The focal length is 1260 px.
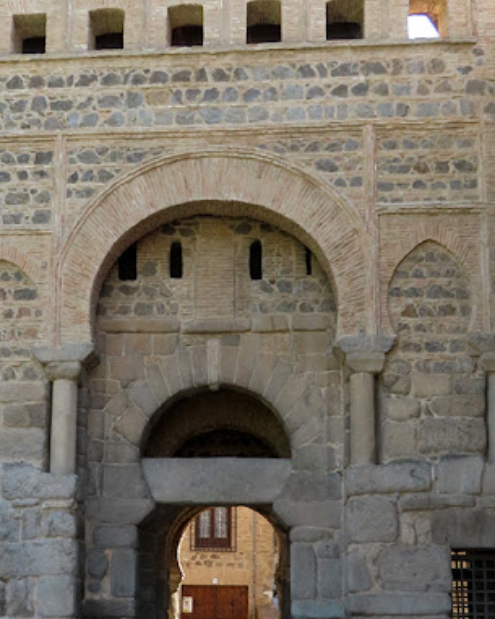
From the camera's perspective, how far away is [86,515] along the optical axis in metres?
10.9

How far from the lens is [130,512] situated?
10.9 metres

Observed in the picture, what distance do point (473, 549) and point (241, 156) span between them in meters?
3.83

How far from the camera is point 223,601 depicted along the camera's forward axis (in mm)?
25297

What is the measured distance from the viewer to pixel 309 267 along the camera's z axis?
1142cm

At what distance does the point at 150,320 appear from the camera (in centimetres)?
1129

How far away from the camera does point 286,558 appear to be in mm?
14050

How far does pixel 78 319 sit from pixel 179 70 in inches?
94.8

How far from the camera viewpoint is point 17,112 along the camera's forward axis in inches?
444

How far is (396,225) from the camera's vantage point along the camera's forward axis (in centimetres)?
1077

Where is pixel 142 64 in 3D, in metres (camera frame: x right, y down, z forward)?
(-0.95, -2.20, 11.25)

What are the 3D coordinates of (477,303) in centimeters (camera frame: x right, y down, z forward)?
(192, -6, 1059)

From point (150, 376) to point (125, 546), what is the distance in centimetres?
149

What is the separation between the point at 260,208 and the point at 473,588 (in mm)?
3646

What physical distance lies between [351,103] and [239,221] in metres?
1.48

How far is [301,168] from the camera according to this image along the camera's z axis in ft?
35.7

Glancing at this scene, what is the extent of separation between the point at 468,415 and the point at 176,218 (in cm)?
313

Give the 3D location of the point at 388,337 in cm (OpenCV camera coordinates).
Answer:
(118, 23, 1056)
